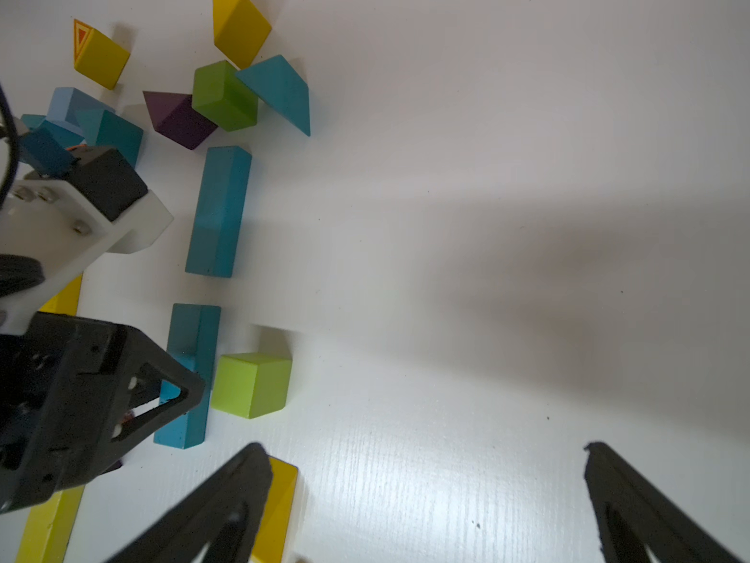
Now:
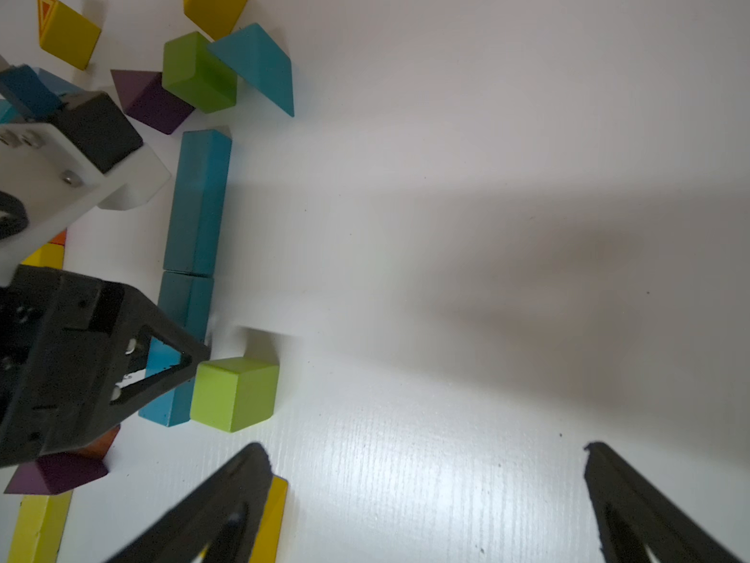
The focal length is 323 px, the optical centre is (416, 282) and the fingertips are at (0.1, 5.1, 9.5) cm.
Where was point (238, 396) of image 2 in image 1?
[256, 385]
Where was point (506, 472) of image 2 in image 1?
[499, 453]
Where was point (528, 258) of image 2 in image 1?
[521, 260]
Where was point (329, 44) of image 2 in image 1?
[343, 73]
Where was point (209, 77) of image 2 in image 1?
[235, 100]
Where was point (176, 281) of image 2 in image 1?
[195, 285]
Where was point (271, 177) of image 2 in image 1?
[287, 189]
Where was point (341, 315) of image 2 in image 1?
[349, 313]
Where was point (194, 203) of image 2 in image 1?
[215, 214]
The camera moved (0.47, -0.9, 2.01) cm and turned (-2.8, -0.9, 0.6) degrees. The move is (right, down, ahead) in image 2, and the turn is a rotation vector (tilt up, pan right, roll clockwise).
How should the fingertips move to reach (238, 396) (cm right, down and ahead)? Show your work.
In image 1: (256, 385)
Lens distortion: small
Corrected for the turn = (256, 385) rotated by (2.8, 0.9, -0.6) degrees = (265, 369)
Disparity in x = 265 - 238 = 27 px
Pixels from centre = 265 - 416 = -151 px
Depth = (focal length * move right - pixels from centre * move ahead) / disparity = (323 * 0.47 - (-151) * 2.01) / 27 = (151.81 - (-303.51)) / 27 = 455.32 / 27 = 16.9 cm
Right of the camera ≈ -9.4 cm
Down from the camera ≈ 5.6 cm
Offset = (right, down, depth) - fingertips = (-9.4, 5.6, 16.9) - (0.1, 5.1, 9.5) = (-9.5, 0.5, 7.4) cm
If I closed now, would that point be between the fingertips? no
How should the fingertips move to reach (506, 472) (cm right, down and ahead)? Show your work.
In image 1: (499, 453)
Lens distortion: small
Corrected for the turn = (499, 453) rotated by (2.8, 0.9, -0.6) degrees = (504, 433)
Disparity in y = 433 - 472 = -39 px
Pixels from centre = 433 - 282 = 151 px
Depth = (focal length * move down - pixels from centre * move ahead) / disparity = (323 * (-0.9) - 151 * 2.01) / (-39) = (-290.7 - 303.51) / (-39) = -594.21 / (-39) = 15.2 cm
Right of the camera ≈ 4.2 cm
Down from the camera ≈ 8.3 cm
Offset = (right, down, depth) - fingertips = (4.2, 8.3, 15.2) - (0.1, 5.1, 9.5) = (4.1, 3.2, 5.7) cm
If I closed now, would that point be between the fingertips? no
